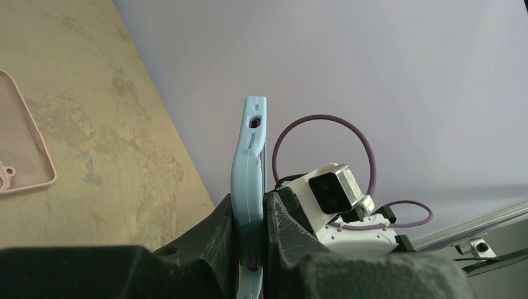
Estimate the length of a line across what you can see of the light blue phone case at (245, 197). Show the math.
Actual span ≈ 1.2 cm
Edge pixels: (231, 197), (263, 197)
Span in pixels = 263 − 231 = 32 px
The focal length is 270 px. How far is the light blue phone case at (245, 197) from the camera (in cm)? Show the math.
Depth = focal length × actual span / span in pixels = 270 × 1.2 / 32 = 10.1 cm
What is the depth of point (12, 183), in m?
0.285
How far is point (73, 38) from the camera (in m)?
0.477
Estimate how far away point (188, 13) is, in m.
0.711
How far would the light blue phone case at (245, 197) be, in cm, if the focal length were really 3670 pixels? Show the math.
Depth = focal length × actual span / span in pixels = 3670 × 1.2 / 32 = 137.6 cm
